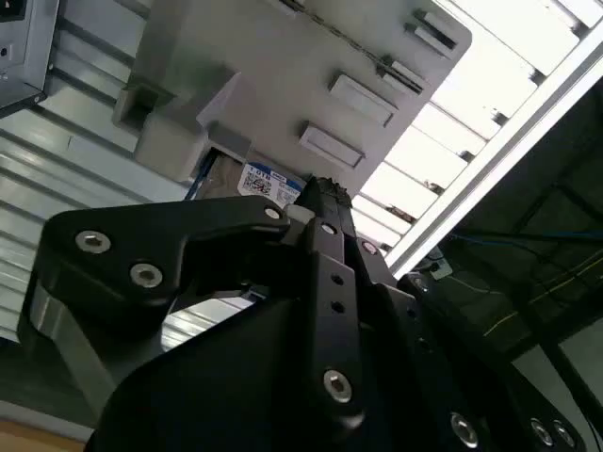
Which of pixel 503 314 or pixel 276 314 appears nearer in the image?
pixel 276 314

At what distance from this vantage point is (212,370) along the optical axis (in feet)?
0.211

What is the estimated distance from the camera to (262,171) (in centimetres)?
30.6

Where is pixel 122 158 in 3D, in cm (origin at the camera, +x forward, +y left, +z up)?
(34.4, 16.4, 6.1)

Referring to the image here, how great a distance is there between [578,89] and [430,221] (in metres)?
0.162

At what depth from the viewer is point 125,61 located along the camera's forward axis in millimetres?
298

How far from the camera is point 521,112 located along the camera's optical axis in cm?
31.4

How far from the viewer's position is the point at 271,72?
0.963 ft

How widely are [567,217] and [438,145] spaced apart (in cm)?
121.9

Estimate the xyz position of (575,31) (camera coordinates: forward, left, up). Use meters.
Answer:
(0.281, -0.210, 0.147)

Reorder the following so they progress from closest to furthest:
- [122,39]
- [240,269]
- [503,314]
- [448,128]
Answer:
[240,269] → [122,39] → [448,128] → [503,314]

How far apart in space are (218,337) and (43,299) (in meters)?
0.034

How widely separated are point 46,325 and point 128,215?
2.6 centimetres

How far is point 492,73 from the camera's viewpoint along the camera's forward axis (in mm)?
299

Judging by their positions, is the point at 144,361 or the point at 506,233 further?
the point at 506,233

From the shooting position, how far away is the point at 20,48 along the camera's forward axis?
0.275 meters

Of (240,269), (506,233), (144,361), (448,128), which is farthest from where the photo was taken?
(506,233)

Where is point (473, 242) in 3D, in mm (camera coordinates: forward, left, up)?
(1344, -627, -66)

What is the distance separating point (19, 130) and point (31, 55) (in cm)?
7.8

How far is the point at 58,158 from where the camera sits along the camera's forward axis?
34.5 cm

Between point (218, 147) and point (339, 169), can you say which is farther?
point (339, 169)

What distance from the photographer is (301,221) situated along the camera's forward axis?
12.4 centimetres

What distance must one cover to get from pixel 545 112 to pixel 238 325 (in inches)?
13.59
